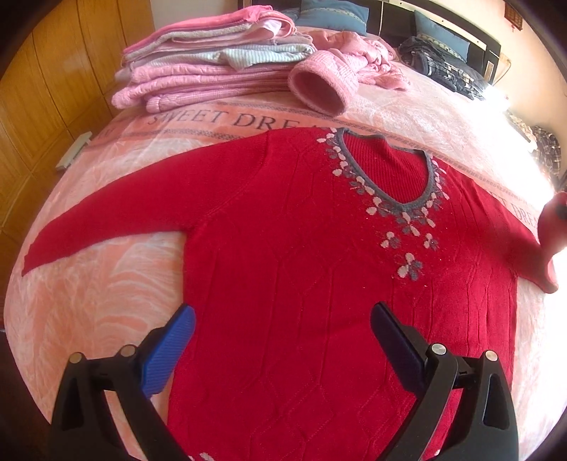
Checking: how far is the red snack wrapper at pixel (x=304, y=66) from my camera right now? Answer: The camera can't see the red snack wrapper from here.
Find the bed. Give the pixel, then the depth in cm. Answer: (x=106, y=277), 18.8 cm
Locate the red sweater with one point. Answer: (x=284, y=248)
How far off is point (x=114, y=210) from point (x=449, y=187)? Answer: 49.1 cm
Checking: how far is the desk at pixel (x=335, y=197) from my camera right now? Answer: I'd need a view that shows the desk, and this one doesn't.
